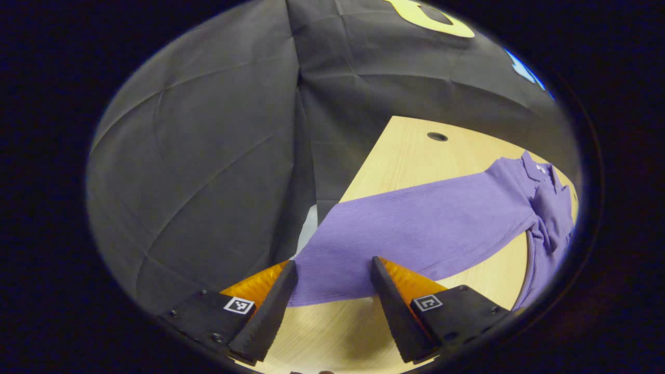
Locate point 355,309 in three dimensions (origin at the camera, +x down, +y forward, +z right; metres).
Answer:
(0.124, 0.118, 0.021)

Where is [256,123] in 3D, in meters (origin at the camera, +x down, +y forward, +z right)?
(-0.306, 0.548, -0.296)

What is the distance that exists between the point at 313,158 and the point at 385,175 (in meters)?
0.739

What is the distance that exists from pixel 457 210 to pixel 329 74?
78.2cm

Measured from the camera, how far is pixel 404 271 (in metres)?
0.110

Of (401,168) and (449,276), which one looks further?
(401,168)

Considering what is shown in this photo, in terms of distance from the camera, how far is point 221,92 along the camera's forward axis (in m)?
0.371

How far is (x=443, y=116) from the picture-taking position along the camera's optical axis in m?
0.452

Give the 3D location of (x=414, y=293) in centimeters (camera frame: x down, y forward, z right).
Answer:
(7.2, 7.7, 5.1)

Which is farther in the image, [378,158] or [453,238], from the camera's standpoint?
[378,158]

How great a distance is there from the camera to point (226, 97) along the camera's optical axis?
0.398 metres

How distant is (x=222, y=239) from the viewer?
496mm

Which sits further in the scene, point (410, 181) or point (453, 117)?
point (453, 117)

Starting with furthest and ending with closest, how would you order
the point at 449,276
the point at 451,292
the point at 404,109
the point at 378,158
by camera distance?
the point at 404,109
the point at 378,158
the point at 449,276
the point at 451,292

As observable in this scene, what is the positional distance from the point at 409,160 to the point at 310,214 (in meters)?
0.837

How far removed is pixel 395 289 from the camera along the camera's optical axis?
0.087 metres

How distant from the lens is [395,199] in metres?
0.222

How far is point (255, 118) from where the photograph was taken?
1.764ft

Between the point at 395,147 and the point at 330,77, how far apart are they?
0.559 m

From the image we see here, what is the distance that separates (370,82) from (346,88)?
118 millimetres

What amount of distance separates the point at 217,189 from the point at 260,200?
212mm

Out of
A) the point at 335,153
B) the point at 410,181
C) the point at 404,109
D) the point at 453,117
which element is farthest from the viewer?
the point at 335,153

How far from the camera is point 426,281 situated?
0.291ft
